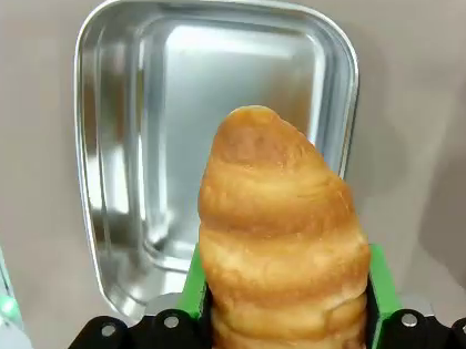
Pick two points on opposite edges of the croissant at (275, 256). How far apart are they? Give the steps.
Real span ≈ 4.9 cm
Endpoints: (201, 256), (368, 256)
Span in pixels = 368 - 201 = 167 px
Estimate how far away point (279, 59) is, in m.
0.212
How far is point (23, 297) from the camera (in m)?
0.294
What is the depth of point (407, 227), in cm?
24.6
